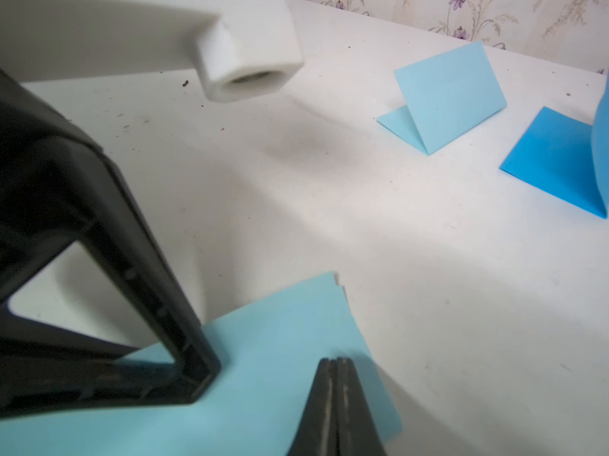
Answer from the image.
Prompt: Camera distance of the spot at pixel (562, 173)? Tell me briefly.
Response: Its depth is about 16cm.

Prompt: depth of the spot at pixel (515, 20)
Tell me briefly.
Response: Looks like 32cm.

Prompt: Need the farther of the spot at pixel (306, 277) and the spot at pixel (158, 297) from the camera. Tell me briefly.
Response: The spot at pixel (306, 277), it's more distant.

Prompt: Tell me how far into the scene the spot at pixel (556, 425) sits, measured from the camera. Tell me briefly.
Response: I'd estimate 8cm.

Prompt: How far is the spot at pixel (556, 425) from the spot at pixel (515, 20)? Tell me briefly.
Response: Approximately 45cm.

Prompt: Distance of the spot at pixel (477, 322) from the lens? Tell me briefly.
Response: Maybe 11cm.

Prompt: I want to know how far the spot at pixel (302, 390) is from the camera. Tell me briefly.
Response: The spot at pixel (302, 390) sits about 10cm away.

